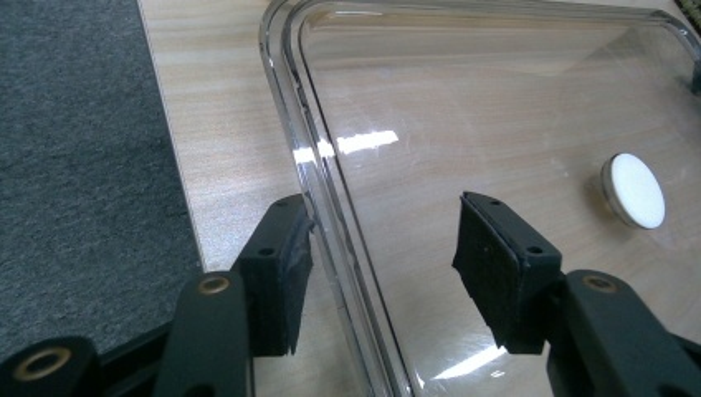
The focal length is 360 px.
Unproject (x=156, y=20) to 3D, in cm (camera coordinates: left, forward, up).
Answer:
(6.5, 11.9, 6.0)

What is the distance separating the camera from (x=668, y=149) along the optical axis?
211 millimetres

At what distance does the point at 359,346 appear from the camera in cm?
10.1

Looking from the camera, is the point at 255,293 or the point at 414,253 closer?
the point at 255,293

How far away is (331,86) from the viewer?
135mm

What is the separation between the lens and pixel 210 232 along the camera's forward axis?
10.0 cm

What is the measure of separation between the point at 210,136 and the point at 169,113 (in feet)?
0.047

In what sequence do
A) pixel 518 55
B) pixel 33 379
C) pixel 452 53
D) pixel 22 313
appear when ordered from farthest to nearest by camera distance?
1. pixel 22 313
2. pixel 518 55
3. pixel 452 53
4. pixel 33 379

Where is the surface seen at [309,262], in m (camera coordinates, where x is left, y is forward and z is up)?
(0.010, 0.087, -0.016)

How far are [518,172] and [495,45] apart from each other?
0.074m

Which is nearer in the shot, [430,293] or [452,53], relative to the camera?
[430,293]

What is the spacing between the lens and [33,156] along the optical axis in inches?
25.77

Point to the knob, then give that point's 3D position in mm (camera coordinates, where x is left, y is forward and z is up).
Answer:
[632,191], at (-130, 163, 3)

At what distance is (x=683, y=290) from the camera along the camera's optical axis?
0.166 metres

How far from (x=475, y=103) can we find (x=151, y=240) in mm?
685

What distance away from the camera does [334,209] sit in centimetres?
9.7

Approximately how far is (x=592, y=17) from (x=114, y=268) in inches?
29.52

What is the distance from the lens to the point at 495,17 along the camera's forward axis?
184 millimetres
